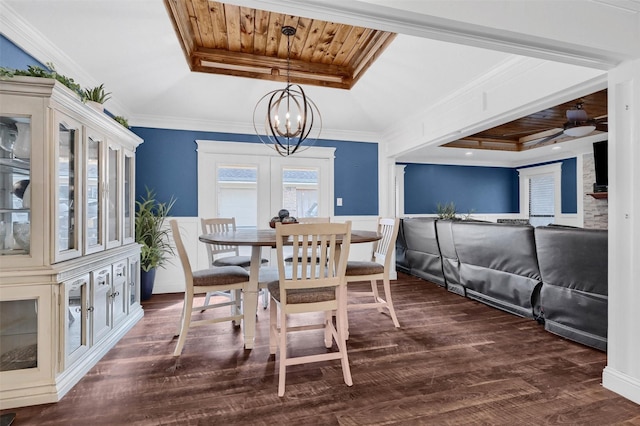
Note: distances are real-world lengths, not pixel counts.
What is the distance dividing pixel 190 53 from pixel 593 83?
11.3 ft

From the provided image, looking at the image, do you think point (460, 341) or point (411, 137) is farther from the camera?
point (411, 137)

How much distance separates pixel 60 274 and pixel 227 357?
121 cm

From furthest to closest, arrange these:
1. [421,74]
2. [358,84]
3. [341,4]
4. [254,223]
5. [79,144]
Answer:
[254,223]
[358,84]
[421,74]
[79,144]
[341,4]

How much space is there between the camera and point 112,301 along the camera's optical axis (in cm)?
264

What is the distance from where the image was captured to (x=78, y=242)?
219cm

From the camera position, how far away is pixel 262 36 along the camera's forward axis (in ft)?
10.1

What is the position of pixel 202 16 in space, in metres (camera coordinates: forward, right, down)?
(2.75, -1.00, -1.68)

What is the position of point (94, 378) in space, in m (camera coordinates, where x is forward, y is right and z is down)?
(2.11, -1.48, 1.09)

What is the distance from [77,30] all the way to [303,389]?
311cm

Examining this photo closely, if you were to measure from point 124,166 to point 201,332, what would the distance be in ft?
5.65

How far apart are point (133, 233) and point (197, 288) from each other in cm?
133

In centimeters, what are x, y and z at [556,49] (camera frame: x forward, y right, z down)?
(175, 129, -89)

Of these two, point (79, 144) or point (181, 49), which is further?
point (181, 49)

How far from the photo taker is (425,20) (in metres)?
1.48

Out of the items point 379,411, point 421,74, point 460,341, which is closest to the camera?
point 379,411

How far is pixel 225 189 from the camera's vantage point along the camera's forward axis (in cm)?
459

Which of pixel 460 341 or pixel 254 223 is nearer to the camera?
pixel 460 341

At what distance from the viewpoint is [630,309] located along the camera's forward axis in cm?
185

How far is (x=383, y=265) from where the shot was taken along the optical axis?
2.99 meters

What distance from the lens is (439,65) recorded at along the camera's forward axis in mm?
3041

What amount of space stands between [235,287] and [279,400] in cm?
93

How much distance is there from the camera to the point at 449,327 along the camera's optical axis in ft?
9.75
